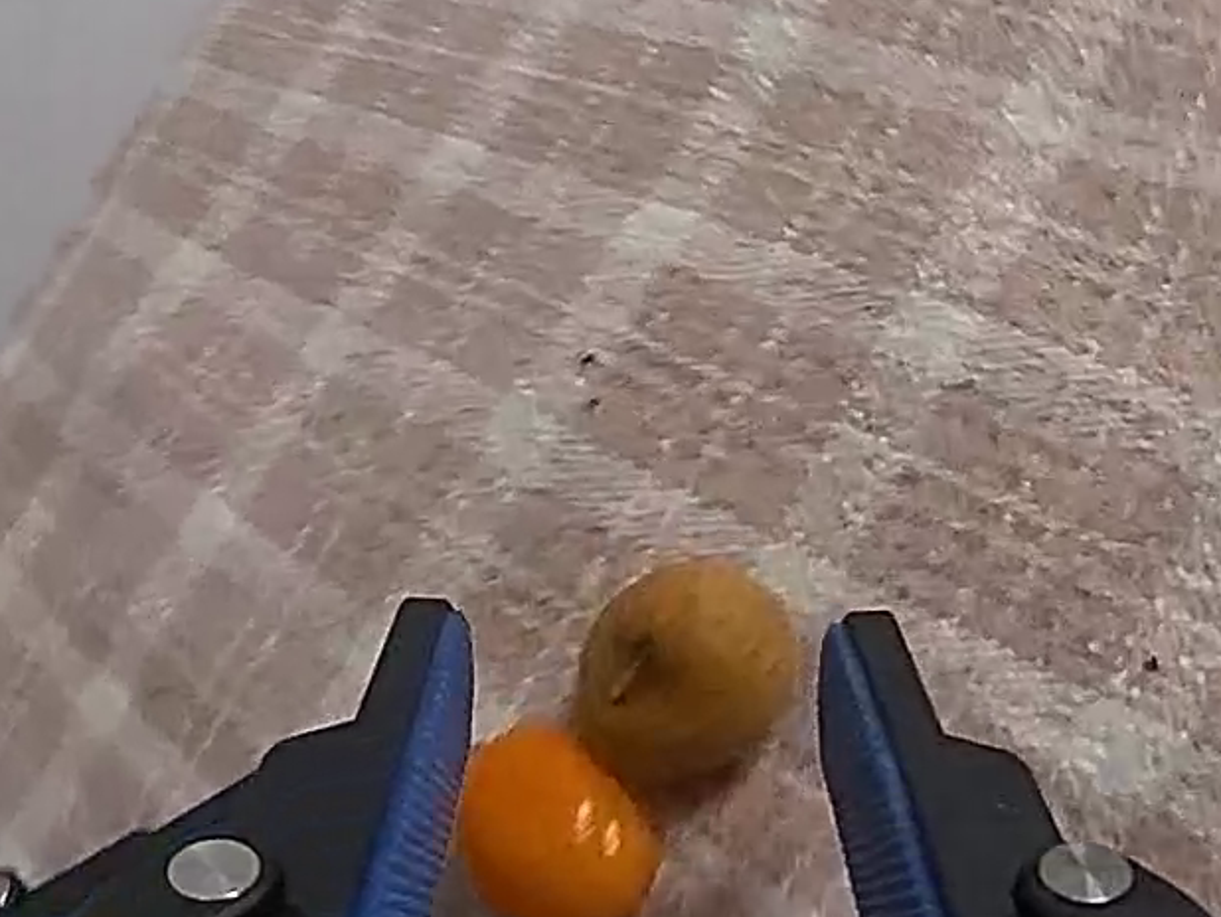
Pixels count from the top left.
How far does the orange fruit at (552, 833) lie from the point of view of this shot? 0.136 meters
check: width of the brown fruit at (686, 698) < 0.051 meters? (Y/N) Y
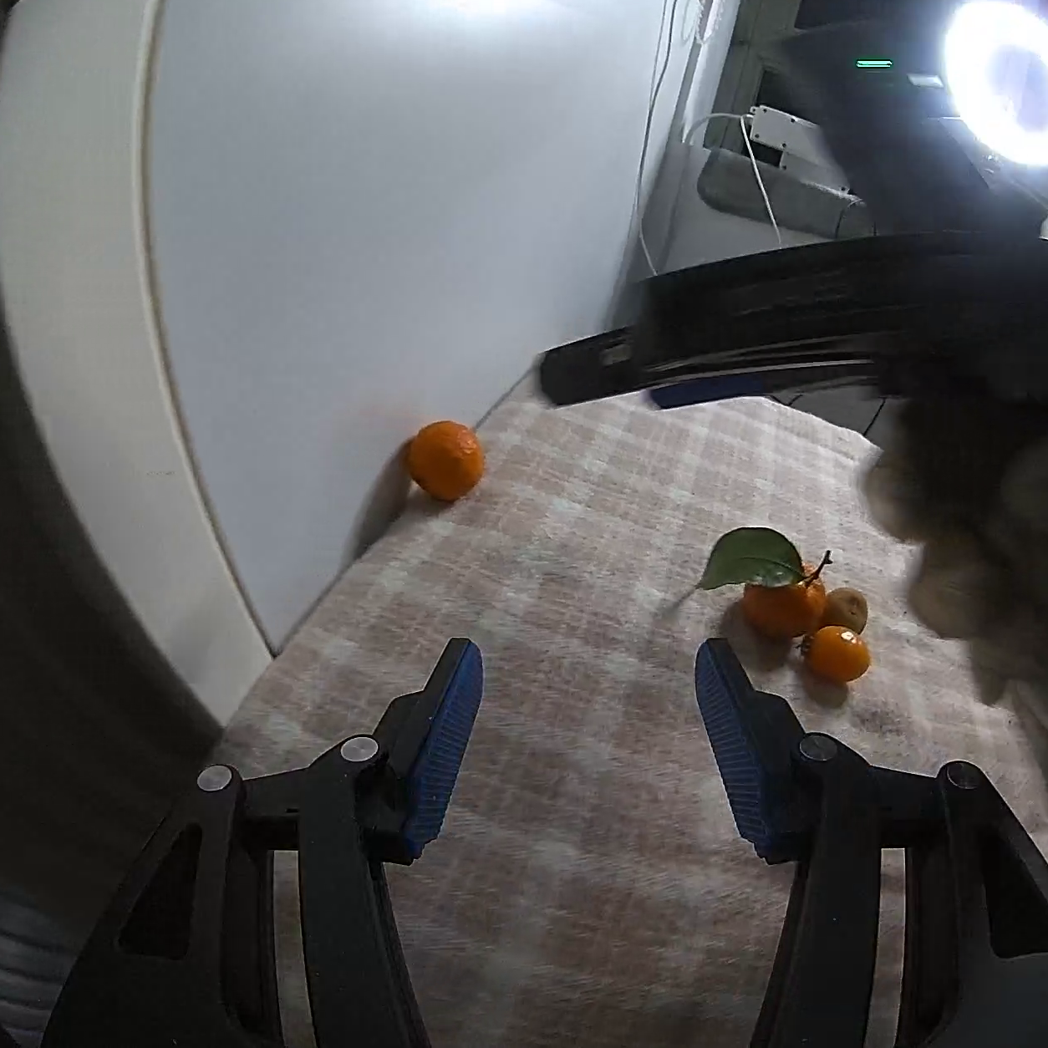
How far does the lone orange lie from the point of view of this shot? 0.234 meters
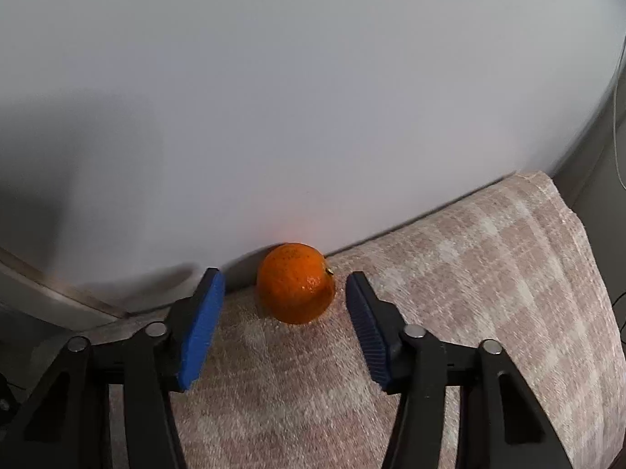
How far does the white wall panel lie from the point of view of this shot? 0.065 meters
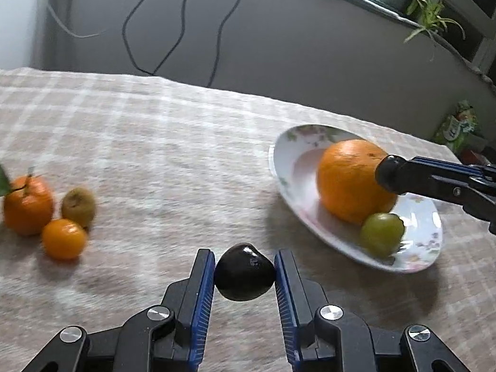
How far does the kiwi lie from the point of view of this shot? 0.162 meters
